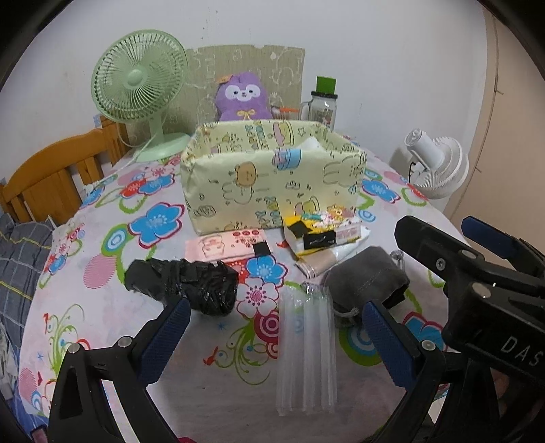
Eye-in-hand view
| the surface at column 170, row 115 camera depth | 496 millimetres |
| the surface at column 154, row 220 to the surface at column 192, row 281 dist | 150 millimetres |
| camera depth of the surface at column 385, row 340 | 77 millimetres |
| depth reading for the surface at column 154, row 220 | 255 millimetres |
